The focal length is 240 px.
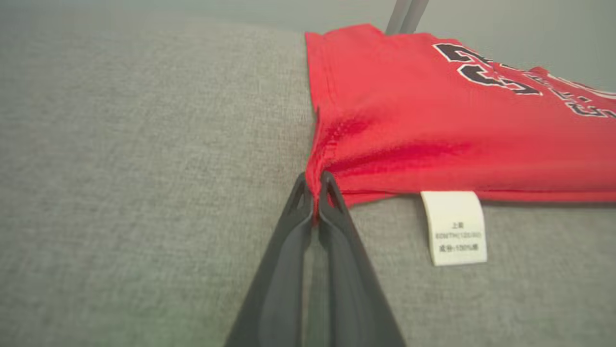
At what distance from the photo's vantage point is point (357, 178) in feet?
0.359

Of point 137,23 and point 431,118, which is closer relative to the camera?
point 431,118

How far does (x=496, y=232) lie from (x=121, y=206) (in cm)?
15.6

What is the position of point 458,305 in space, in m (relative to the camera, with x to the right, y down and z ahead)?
(0.055, 0.050, 0.083)

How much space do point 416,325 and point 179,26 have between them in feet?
0.756

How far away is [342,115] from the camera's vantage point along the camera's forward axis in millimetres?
126

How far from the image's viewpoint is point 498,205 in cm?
11.4

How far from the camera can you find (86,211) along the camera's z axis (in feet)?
0.275

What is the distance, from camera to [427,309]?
8.1 centimetres

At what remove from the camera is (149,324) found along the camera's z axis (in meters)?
0.067

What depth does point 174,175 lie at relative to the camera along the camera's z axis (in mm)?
98

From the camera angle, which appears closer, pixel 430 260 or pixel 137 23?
pixel 430 260

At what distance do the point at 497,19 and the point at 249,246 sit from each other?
696mm

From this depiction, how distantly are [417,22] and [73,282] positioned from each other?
2.073 ft

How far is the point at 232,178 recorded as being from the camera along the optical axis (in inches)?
3.97

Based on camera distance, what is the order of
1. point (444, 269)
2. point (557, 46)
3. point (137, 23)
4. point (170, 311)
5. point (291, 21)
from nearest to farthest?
point (170, 311) < point (444, 269) < point (137, 23) < point (291, 21) < point (557, 46)

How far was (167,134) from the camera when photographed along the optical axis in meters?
0.110

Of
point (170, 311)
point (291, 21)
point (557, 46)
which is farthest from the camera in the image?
point (557, 46)

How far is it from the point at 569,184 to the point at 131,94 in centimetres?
24.0

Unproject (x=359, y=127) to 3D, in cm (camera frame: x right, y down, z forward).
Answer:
(2.8, -2.1, 12.6)

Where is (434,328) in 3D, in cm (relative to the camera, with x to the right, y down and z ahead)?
(4.3, 5.5, 7.8)

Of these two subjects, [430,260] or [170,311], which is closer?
[170,311]

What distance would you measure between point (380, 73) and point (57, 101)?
18.5 centimetres
